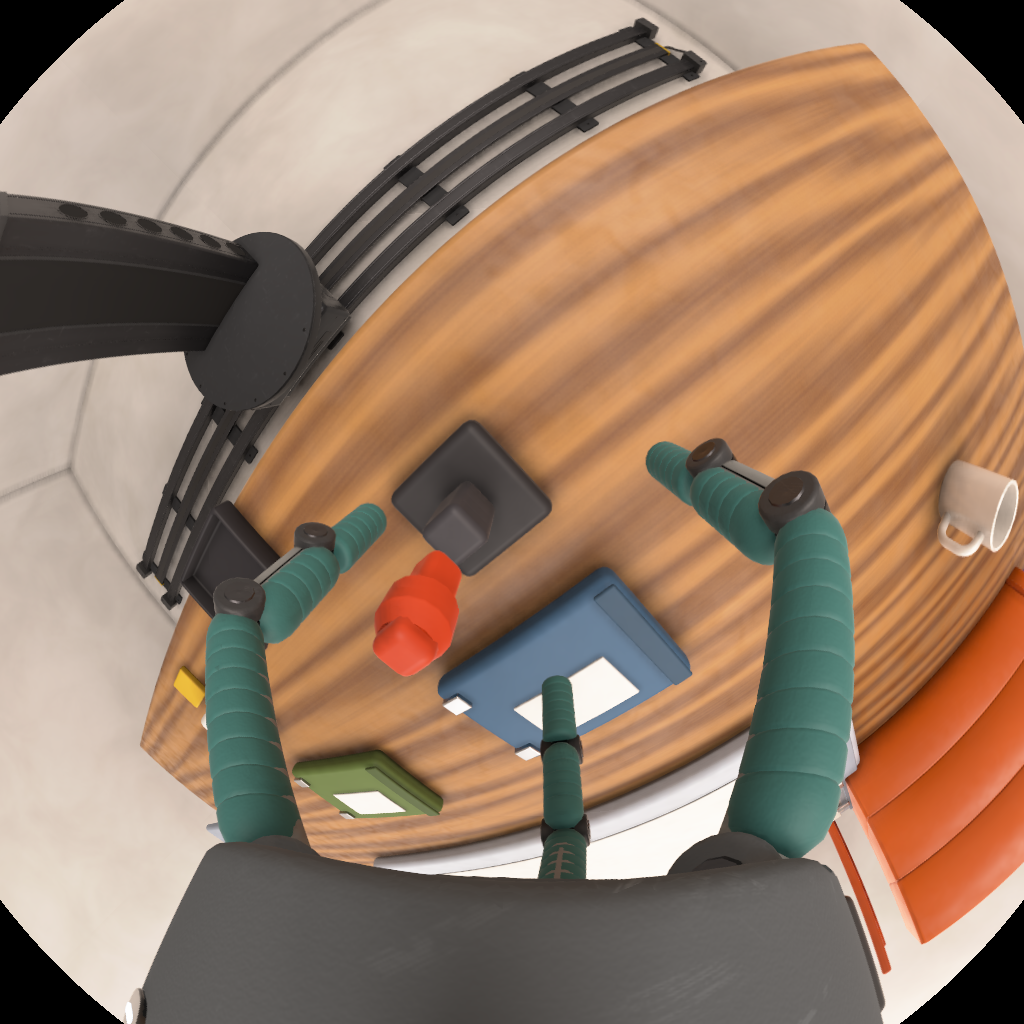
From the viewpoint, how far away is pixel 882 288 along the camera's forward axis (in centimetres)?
17.8

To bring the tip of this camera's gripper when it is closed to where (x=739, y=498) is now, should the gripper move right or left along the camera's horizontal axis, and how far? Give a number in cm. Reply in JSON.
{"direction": "right", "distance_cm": 4.5}

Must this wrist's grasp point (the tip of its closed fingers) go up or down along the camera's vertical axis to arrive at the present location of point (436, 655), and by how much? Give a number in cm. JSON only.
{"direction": "down", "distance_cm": 2.3}

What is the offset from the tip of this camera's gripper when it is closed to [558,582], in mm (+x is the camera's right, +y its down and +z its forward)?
(27, 28, 114)

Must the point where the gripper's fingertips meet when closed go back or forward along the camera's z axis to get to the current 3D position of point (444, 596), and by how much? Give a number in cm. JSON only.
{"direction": "back", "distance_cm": 3.7}

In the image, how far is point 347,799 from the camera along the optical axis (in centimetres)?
38.2

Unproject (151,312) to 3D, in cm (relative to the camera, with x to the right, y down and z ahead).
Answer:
(-68.7, -38.0, 43.6)

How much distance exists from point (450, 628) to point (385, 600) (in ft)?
0.077

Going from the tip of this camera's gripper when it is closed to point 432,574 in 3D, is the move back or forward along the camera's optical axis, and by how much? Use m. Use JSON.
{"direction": "back", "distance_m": 0.023}

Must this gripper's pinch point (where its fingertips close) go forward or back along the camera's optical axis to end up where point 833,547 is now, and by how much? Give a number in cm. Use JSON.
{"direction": "back", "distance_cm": 11.4}

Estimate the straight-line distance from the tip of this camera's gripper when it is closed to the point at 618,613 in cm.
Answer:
11.8

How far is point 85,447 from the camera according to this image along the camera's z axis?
1.043 metres

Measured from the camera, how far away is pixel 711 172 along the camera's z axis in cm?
16.9

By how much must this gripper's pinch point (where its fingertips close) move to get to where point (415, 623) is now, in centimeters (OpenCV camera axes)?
(-3.7, 1.0, -5.2)

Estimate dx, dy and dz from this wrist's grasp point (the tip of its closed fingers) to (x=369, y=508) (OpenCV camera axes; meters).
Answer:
(-0.066, -0.025, -0.014)

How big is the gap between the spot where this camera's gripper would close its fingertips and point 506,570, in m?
0.115

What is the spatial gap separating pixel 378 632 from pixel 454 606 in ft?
0.094

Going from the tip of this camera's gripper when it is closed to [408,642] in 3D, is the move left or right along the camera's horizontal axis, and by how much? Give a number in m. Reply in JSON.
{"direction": "left", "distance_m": 0.039}

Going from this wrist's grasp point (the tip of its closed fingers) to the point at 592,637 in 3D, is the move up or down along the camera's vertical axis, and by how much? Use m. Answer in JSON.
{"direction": "down", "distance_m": 0.066}

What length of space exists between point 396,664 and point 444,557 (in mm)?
55
